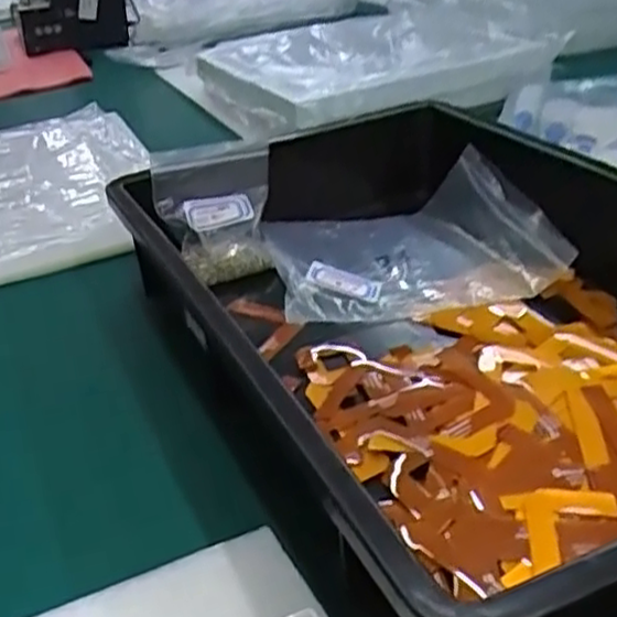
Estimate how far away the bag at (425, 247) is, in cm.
56.2
